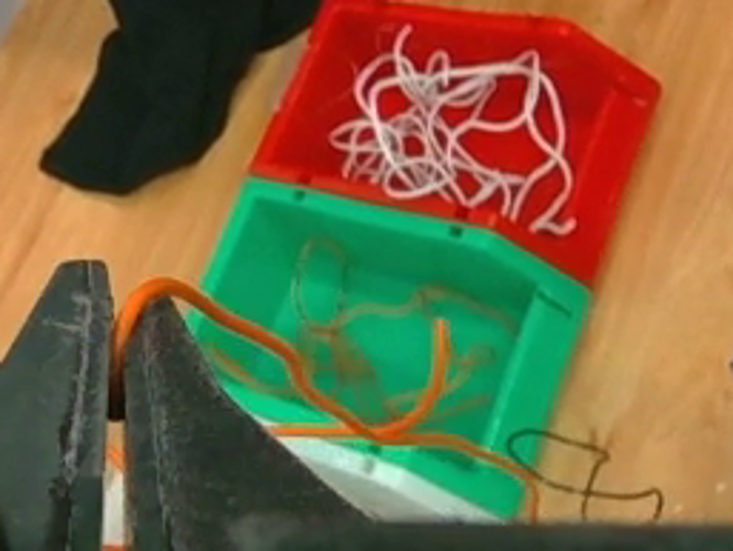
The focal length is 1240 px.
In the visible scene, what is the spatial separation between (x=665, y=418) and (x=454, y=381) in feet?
0.337

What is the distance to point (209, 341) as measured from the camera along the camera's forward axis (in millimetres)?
656

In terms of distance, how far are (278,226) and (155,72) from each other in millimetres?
140

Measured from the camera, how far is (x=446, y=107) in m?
0.689

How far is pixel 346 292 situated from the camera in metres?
0.710

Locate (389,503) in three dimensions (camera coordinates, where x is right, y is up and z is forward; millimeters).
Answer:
(7, -104, 596)

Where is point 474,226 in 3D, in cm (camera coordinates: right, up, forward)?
(4.9, 2.4, 61.9)

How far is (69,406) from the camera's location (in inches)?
3.89

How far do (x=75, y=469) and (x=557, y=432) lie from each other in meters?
0.579

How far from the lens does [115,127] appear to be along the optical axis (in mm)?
790

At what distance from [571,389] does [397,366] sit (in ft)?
0.295

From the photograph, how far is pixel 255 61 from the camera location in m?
0.794

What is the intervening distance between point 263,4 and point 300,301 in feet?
0.628

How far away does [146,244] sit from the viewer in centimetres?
76.9

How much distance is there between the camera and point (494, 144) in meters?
0.697

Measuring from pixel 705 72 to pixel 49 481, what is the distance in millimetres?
662

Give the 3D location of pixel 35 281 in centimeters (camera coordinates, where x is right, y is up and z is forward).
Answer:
(-21.6, -0.5, 78.5)

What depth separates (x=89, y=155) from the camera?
79.3 cm
